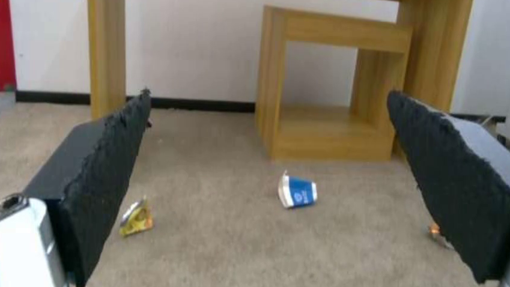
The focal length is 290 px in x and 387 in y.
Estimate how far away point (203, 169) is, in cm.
110.2
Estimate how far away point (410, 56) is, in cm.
132.1
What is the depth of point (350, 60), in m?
1.699
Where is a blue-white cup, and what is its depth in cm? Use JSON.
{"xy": [297, 190], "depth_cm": 96.3}
